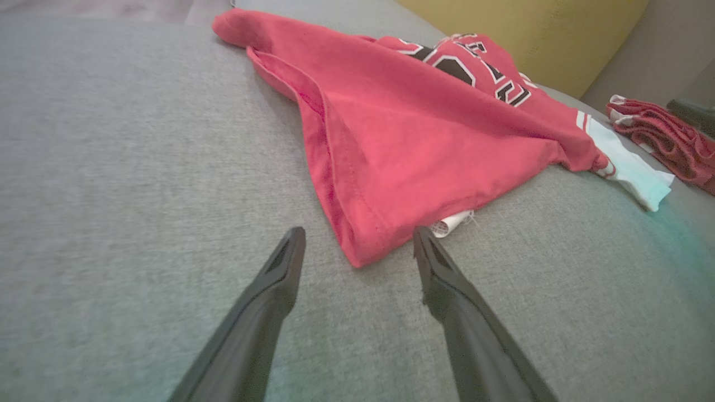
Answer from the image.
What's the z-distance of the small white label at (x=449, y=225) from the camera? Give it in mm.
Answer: 144mm
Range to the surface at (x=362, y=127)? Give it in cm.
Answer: 18.2cm
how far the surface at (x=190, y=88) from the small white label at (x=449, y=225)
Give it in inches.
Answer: 7.3in
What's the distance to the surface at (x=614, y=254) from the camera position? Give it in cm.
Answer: 18.0cm
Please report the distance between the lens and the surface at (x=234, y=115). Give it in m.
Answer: 0.167m
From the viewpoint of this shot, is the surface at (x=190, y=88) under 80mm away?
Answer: no
